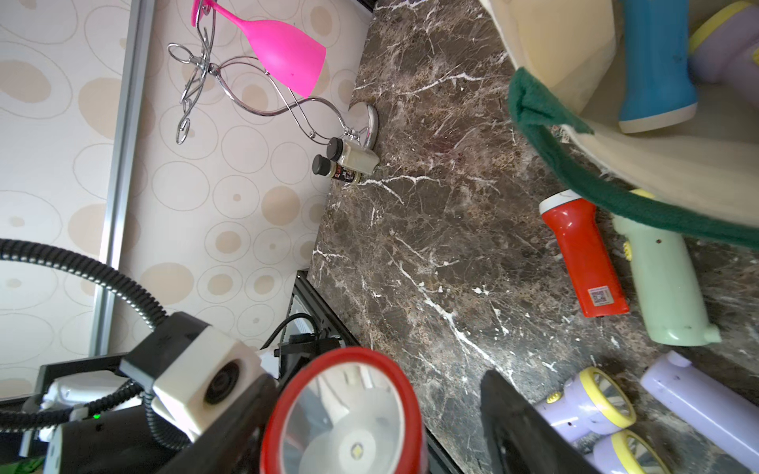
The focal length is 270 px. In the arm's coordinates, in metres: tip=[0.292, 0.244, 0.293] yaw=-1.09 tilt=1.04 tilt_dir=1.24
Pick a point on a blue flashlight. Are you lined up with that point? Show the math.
Blue flashlight: at (657, 65)
Spot straight below the gripper: (379, 386)
Offset right in the image ~ 0.085 m
Offset up in the image ~ 0.202 m
Image right, in the arm's axes = (cos(yaw), sin(yaw)) = (cos(-1.09), sin(-1.09)) = (0.462, -0.887)
Image up, in the arm's axes = (-sin(yaw), cos(yaw)) = (0.887, 0.462)
Move = offset right * image right + offset up * image up = 0.085 * (0.462, -0.887) + 0.202 * (0.887, 0.462) = (0.218, 0.018) m
Target = tip + move = (0.292, 0.244) + (0.218, 0.018) = (0.510, 0.262) m
Distance to move = sqrt(0.218**2 + 0.018**2) = 0.219 m
Lined up (within 0.02 m)? 0.219 >= 0.02, so no
